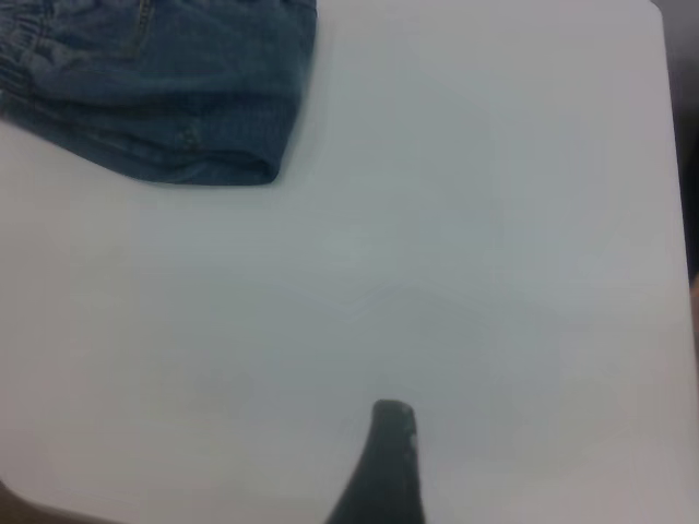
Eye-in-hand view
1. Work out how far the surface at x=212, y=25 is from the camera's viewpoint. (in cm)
54.3 cm
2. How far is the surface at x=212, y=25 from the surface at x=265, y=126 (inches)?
4.2 in
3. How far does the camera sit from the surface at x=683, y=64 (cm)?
74.8 cm
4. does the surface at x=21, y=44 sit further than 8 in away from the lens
yes
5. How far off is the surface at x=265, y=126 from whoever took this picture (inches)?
20.0 in
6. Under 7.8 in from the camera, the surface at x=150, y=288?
no
